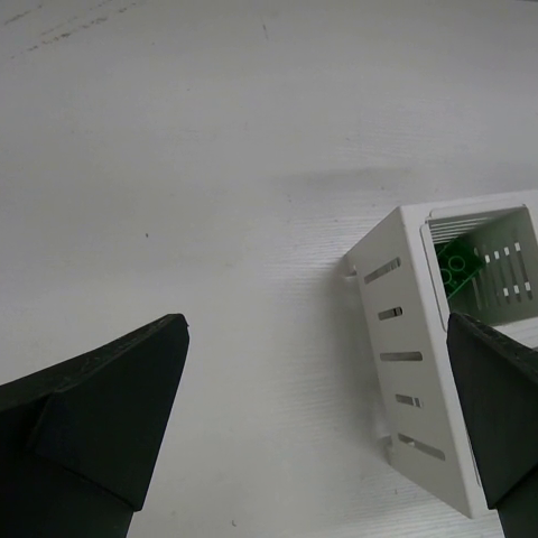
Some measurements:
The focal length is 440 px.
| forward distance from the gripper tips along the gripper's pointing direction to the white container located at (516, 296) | 4 inches |
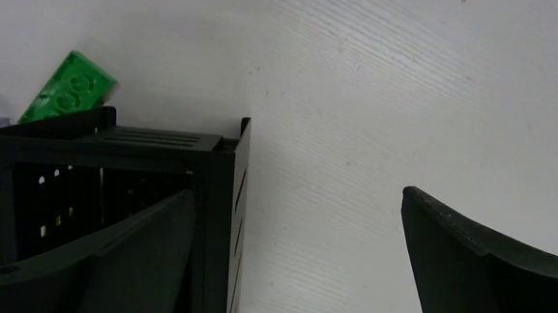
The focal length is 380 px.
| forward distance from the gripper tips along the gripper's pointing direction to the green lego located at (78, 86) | 5 inches |
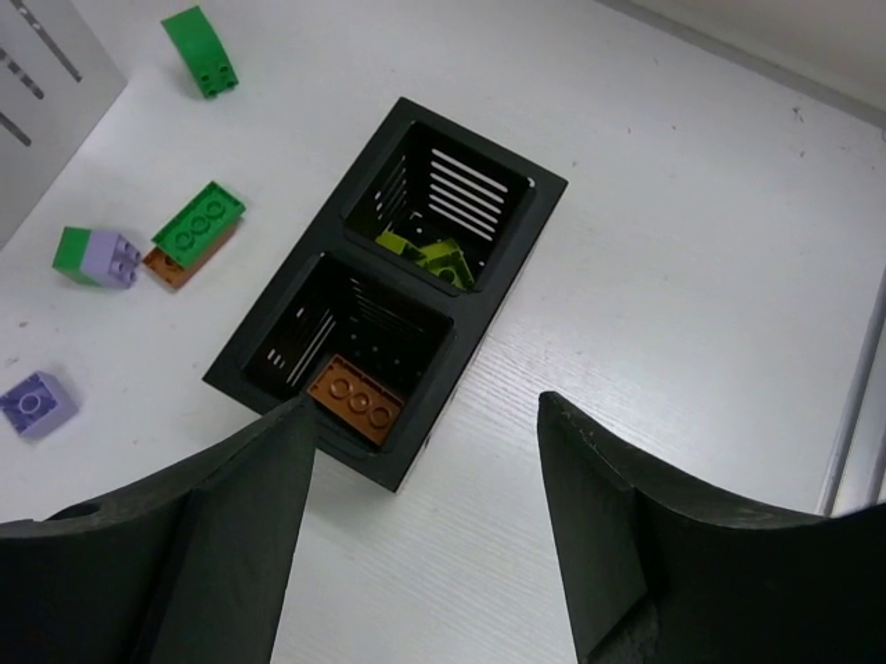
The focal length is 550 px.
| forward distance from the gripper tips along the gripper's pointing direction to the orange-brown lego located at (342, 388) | 5 inches |
